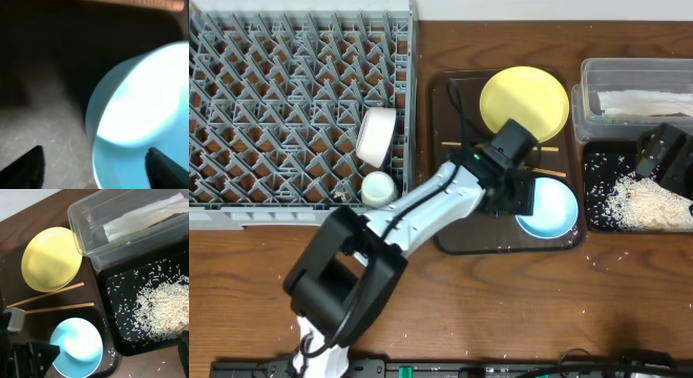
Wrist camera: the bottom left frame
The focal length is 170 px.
Prompt: Please find the distance between the paper wrapper at column 151, row 218 and the gripper's fingertips. A rough figure will do. Answer in a sentence.
Response: Measured at the fingertips, my distance to the paper wrapper at column 151, row 218 is 380 mm.

Prompt: I need the offset from my fingertips to the light blue bowl at column 78, row 346 along my own left/right, up/down and forward/back axes. A rough figure will do. Answer in a sentence.
Response: Using the gripper's own axes, the move from the fingertips to the light blue bowl at column 78, row 346 is 33 mm to the left, 222 mm down and 221 mm forward.

Prompt: Quick check: fingertips to the yellow plate at column 52, row 259, along the approach axis, how far? A rough figure will do. Answer in a sentence.
Response: The yellow plate at column 52, row 259 lies ahead of the gripper tips, along the gripper axis, by 389 mm.

Prompt: The yellow plate at column 52, row 259, relative to the gripper: left side or right side? Answer in a sentence.
Response: To reach the yellow plate at column 52, row 259, the hand has to go left.

